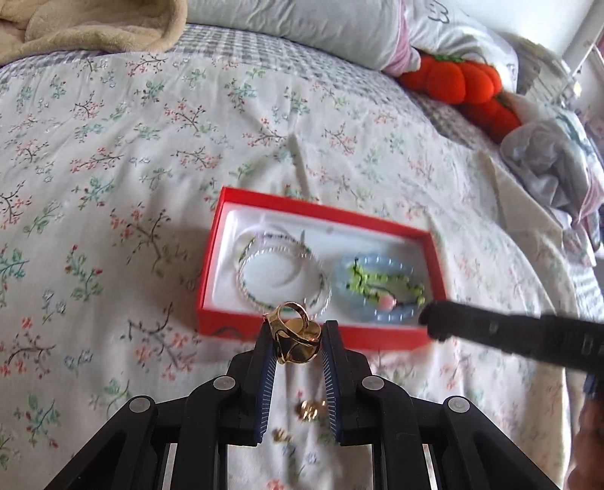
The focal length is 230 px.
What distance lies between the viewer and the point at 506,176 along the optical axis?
1.458ft

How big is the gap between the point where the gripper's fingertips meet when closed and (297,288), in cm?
6.0

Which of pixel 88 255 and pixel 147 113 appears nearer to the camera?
pixel 88 255

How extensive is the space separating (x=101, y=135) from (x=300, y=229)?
10.73 inches

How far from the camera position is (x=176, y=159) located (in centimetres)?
26.5

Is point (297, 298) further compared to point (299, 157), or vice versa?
point (299, 157)

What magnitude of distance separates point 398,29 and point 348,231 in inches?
24.65

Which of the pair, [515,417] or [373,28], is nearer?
[515,417]

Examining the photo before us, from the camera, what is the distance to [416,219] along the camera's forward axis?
32.6 cm

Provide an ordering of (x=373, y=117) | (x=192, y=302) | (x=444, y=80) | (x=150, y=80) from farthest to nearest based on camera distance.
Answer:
(x=444, y=80)
(x=373, y=117)
(x=150, y=80)
(x=192, y=302)

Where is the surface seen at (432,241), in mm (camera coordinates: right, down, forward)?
(112, -11, 223)

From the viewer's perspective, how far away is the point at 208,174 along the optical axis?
0.261 m

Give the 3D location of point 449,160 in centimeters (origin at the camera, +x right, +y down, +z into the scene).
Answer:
(27.8, -17.8, 45.3)

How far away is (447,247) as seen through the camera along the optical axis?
315 millimetres

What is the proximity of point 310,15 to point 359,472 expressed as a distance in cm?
76.2

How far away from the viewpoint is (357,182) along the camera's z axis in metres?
0.330

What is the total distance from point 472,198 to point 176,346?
53.6cm

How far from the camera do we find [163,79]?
0.976 ft

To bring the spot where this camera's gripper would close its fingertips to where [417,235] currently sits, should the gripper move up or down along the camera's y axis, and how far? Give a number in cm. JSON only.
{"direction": "up", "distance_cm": 5.1}

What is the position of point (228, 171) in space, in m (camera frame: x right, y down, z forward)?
(-0.077, -0.086, 0.274)

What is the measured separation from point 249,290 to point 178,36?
42.2cm

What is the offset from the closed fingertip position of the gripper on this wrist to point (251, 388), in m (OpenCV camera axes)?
(-0.015, 0.006, -0.055)

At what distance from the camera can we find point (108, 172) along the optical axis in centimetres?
21.7

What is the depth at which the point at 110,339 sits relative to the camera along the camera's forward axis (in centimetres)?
15.0

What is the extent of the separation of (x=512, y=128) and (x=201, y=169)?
848mm

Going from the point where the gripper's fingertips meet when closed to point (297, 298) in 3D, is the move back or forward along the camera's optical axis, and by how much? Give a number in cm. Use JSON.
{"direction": "forward", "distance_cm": 5.4}

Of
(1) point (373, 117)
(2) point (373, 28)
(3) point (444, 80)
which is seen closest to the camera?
(1) point (373, 117)
